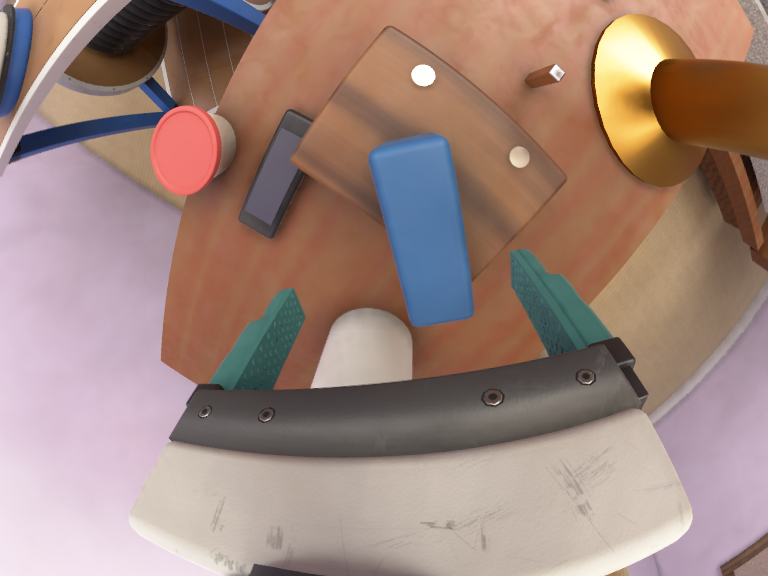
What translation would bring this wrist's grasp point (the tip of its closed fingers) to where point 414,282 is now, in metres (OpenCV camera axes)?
(0.010, -0.003, 0.034)

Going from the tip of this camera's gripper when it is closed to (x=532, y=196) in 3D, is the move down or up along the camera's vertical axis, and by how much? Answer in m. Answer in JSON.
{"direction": "up", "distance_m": 0.070}

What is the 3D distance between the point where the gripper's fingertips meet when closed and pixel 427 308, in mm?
50

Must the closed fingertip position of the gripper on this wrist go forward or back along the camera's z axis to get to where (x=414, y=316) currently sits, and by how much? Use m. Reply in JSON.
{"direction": "forward", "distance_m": 0.048}

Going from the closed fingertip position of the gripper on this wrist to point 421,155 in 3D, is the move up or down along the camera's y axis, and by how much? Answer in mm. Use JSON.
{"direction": "up", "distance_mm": 68}

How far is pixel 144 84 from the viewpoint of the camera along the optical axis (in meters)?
0.56

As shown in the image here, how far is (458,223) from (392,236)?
0.04m

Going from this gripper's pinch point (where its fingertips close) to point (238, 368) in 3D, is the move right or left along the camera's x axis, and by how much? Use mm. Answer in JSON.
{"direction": "left", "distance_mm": 64}

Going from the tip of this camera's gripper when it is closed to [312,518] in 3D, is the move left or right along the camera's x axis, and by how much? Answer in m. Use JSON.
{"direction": "left", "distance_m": 0.020}

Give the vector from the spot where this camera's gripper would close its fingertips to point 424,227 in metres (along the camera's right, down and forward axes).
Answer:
(0.014, -0.033, 0.015)

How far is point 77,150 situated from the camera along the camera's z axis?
85.7cm

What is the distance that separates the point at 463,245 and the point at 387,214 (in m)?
0.05

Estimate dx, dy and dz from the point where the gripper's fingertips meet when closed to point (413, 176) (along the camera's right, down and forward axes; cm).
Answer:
(0.7, -5.8, 0.1)

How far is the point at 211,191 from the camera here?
314mm

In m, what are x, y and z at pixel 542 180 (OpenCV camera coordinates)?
(0.121, -0.082, 0.202)

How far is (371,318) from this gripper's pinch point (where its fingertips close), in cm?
21.1

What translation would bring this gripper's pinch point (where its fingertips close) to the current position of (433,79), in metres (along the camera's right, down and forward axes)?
(0.025, -0.141, 0.020)

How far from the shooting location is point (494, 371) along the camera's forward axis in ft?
0.20

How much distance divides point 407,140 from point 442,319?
0.11 m

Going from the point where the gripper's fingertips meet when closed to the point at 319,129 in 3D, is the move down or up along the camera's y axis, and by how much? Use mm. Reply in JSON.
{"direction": "up", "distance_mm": 114}
